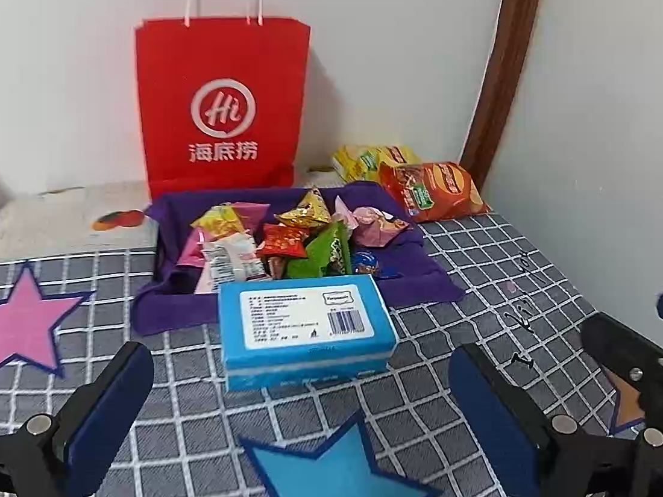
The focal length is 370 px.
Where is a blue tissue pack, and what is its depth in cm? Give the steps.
Pixel: (312, 328)
Opposite edges: (221, 337), (393, 324)
Span in the image = √((393 - 221)² + (337 - 324)²) = 172 px
Actual span ≈ 15.6 cm
Depth = focal length × actual span / span in the image = 370 × 15.6 / 172 = 33.6 cm
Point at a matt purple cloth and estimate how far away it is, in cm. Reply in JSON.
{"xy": [168, 303], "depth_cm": 35.3}
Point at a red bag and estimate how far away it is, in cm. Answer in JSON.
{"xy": [218, 83], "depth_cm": 43.9}
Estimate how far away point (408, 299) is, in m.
0.428
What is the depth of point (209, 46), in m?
0.404
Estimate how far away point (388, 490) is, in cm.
25.0
